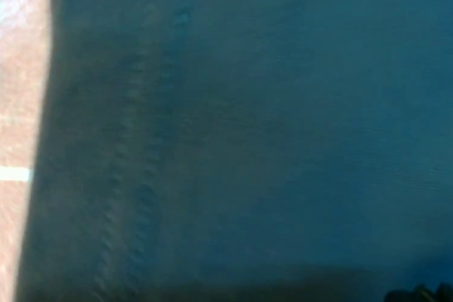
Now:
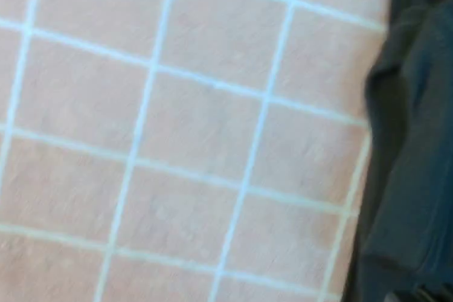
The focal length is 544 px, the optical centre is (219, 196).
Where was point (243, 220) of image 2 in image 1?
out of view
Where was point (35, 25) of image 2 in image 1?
out of view
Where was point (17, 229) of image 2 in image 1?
out of view
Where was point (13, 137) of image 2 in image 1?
out of view
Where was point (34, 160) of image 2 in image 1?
out of view
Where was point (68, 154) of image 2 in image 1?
out of view
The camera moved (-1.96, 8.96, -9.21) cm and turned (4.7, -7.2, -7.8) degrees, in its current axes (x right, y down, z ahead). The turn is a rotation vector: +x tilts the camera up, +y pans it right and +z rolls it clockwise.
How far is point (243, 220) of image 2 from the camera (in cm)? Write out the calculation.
Same point in image 1: out of view, so can't triangulate
Estimated depth ≈ 23.2 cm
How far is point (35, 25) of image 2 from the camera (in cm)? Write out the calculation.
Same point in image 1: out of view, so can't triangulate
Estimated depth ≈ 20.4 cm
